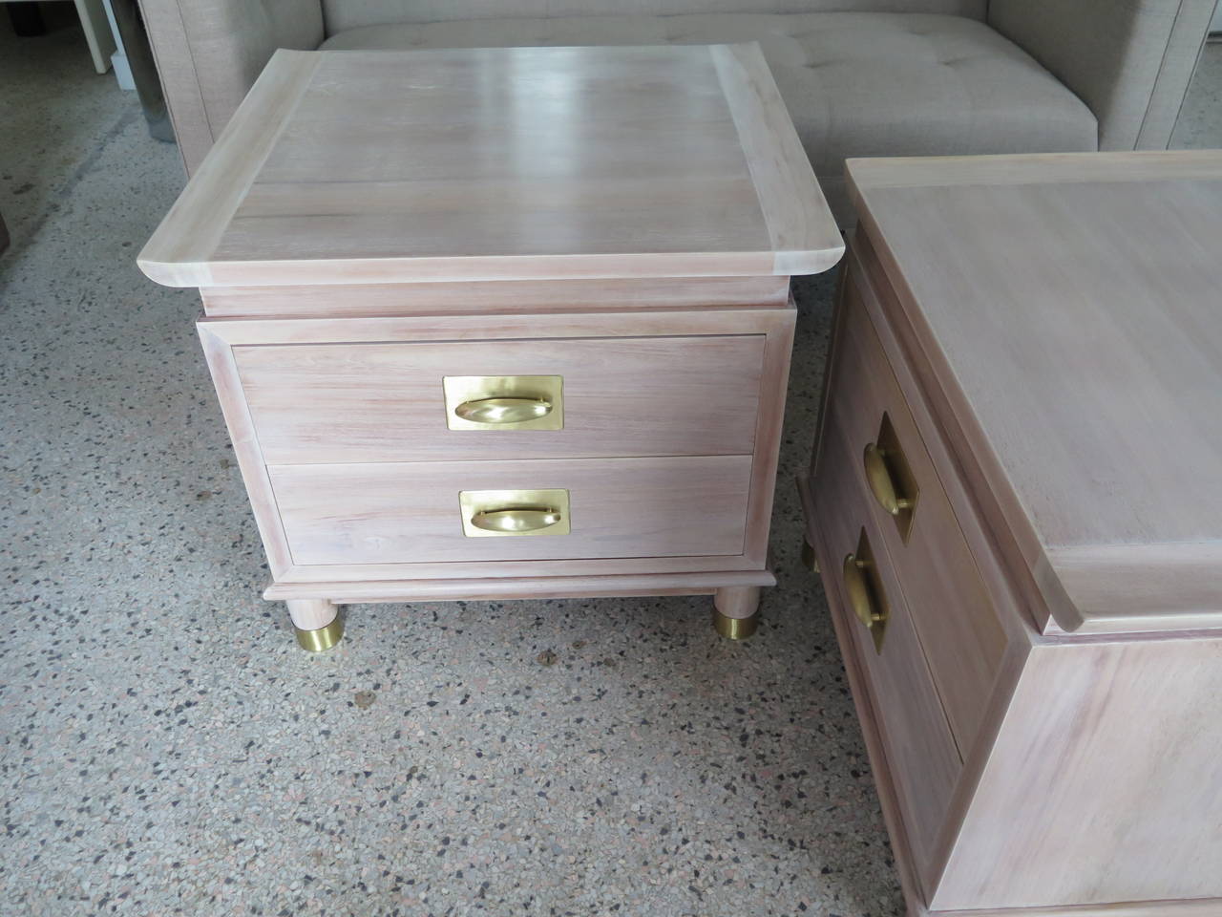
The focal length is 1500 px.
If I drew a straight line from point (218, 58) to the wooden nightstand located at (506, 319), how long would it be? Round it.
Around 2 feet.

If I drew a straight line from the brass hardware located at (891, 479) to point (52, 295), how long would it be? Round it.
Around 4 feet.

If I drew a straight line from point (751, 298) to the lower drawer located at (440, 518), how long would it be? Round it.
Around 1 foot.

